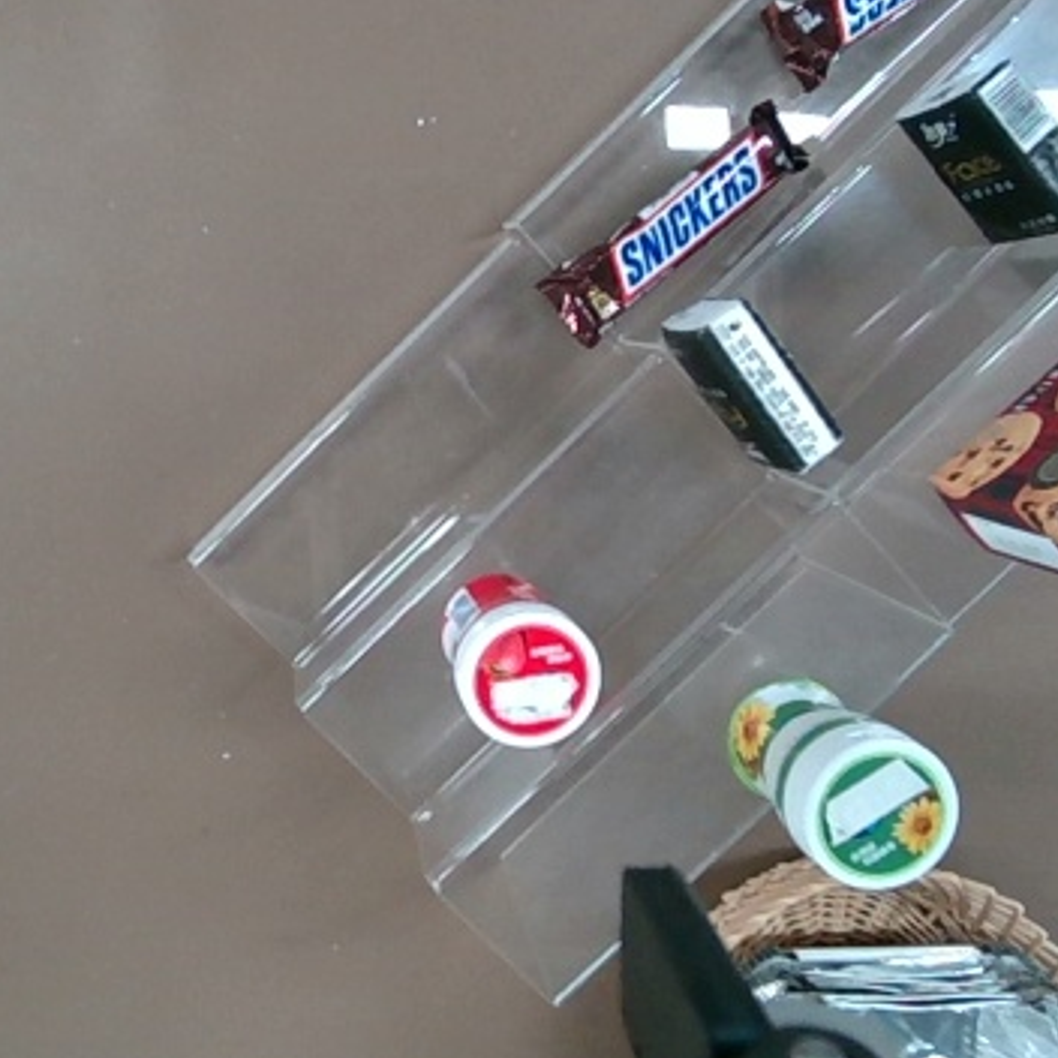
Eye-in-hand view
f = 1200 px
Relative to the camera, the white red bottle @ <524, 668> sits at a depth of 16 in.
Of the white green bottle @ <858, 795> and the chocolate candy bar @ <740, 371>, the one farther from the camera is the chocolate candy bar.
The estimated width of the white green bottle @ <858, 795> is 2 in.
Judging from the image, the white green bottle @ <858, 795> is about 4 in long.
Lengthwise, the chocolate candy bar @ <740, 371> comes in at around 3 in.
